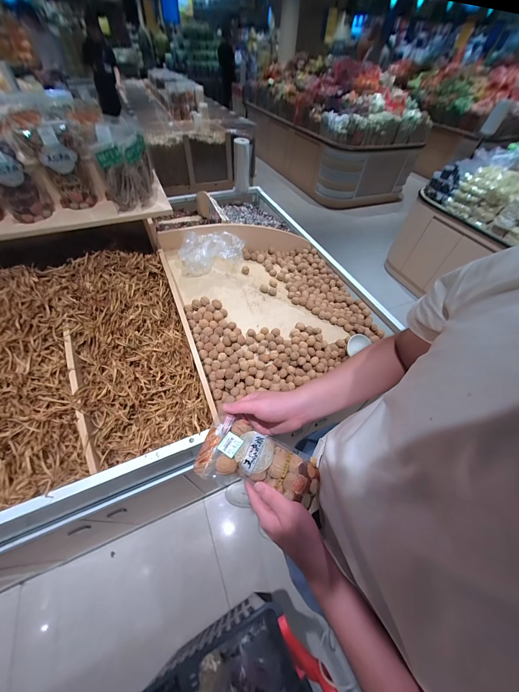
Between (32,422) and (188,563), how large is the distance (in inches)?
39.07

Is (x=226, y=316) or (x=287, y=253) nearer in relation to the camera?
(x=226, y=316)

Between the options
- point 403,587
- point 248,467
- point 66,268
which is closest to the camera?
point 403,587

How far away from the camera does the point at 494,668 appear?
15.7cm

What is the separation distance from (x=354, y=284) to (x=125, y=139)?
2.905 feet

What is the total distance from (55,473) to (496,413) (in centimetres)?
78.9

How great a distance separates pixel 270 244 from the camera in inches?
43.67

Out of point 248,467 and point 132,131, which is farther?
point 132,131

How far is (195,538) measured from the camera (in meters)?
1.144

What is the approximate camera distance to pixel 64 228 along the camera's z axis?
623mm

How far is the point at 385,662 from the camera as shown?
26.8 cm

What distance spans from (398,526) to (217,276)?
0.850 meters

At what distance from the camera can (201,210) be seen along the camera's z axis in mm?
1316

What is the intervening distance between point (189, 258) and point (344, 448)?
2.510ft

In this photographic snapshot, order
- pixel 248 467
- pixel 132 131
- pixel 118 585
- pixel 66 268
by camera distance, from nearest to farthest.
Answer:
pixel 248 467
pixel 132 131
pixel 66 268
pixel 118 585

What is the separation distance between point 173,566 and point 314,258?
5.065 ft

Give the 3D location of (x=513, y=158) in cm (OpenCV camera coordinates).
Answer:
(186.7, -137.5, 177.0)

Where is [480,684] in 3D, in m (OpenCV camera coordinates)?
(0.148, 0.227, 0.162)

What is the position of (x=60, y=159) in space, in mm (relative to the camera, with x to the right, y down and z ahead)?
(-481, -452, 584)

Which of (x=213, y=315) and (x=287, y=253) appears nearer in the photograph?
(x=213, y=315)

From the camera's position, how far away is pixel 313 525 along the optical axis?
35.0cm

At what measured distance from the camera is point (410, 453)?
0.269 meters

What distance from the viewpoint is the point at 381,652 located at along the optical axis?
273 mm
